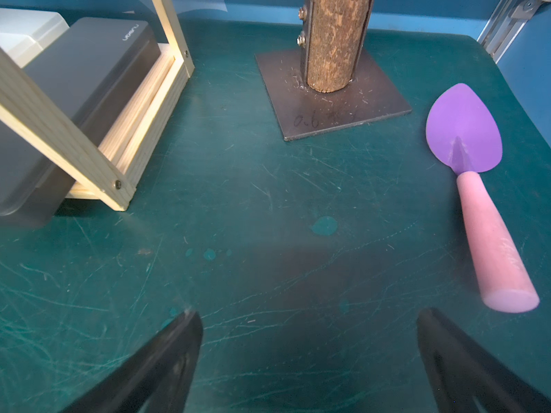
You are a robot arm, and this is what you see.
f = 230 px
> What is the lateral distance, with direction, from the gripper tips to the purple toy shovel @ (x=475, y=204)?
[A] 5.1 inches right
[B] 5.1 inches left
A
